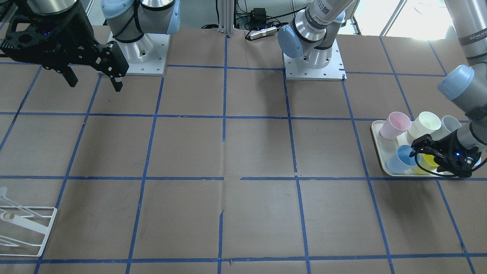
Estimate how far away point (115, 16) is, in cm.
90.3
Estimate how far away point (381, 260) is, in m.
0.749
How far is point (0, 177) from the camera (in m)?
0.813
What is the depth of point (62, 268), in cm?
70.2
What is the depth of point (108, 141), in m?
0.899
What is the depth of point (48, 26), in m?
0.385
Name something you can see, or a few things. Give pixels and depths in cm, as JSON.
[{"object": "silver cylindrical connector", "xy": [262, 32], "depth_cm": 117.9}, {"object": "pink plastic cup", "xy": [397, 122], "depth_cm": 93.7}, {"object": "white wire cup rack", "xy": [33, 226], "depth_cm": 69.1}]
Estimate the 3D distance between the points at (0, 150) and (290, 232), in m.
0.963
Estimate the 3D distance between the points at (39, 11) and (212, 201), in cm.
60.5
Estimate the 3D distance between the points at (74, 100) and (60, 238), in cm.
50.0
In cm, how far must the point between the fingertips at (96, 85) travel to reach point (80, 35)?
13.4
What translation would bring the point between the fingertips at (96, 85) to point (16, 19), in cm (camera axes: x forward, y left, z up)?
-16.3, 2.1, 5.9
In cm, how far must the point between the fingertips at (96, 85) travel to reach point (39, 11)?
17.6
